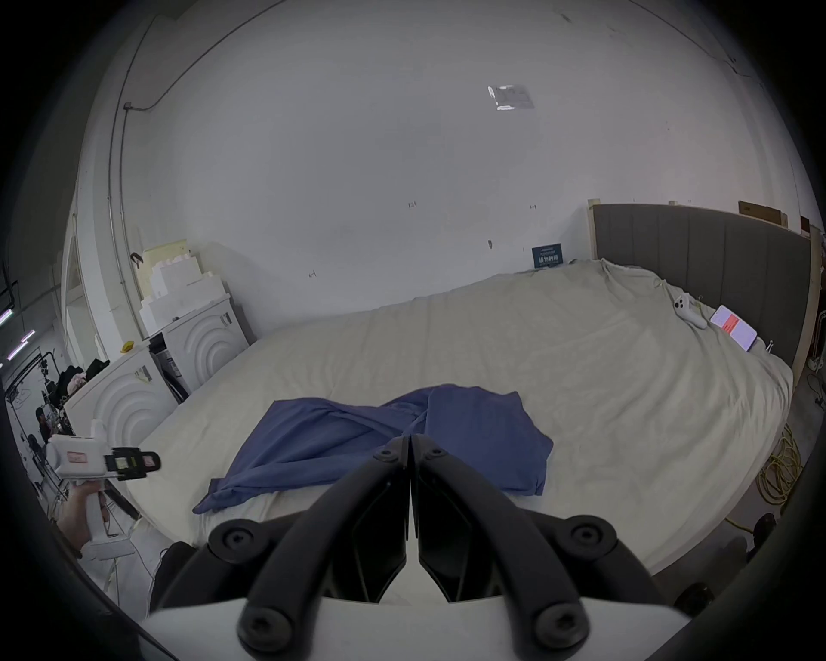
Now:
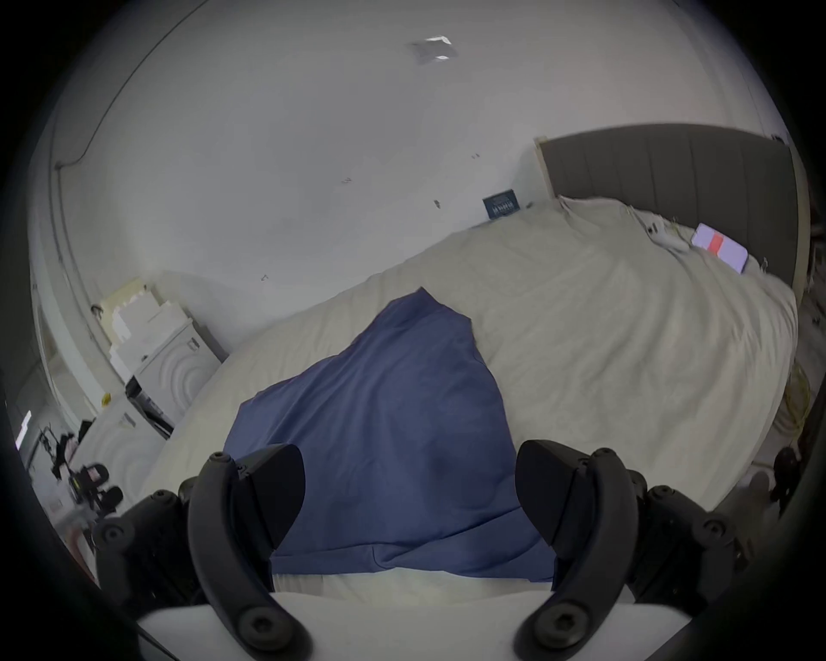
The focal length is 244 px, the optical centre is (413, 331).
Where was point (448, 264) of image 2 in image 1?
[495, 304]
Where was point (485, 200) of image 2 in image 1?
[534, 249]
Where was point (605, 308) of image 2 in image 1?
[627, 366]
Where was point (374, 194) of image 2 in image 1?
[434, 222]
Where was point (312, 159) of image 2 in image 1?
[383, 176]
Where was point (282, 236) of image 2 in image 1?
[339, 241]
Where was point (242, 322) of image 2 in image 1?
[280, 312]
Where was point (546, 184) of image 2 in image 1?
[591, 245]
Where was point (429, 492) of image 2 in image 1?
hidden
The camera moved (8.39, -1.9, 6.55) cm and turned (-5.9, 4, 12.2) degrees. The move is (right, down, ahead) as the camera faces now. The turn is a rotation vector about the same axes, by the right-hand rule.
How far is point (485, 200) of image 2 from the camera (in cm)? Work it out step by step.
Match in image 1: (534, 249)
Lens distortion: too large to triangulate
Depth ≈ 106.9 cm
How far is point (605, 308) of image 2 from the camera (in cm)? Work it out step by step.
Match in image 1: (627, 366)
Lens distortion: too large to triangulate
Depth ≈ 33.7 cm
